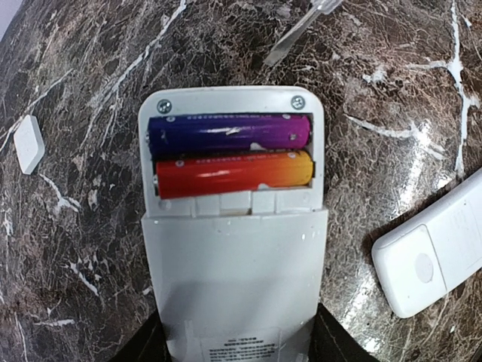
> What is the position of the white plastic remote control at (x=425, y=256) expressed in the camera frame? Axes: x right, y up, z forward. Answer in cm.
[10.6, -4.1, 11.2]
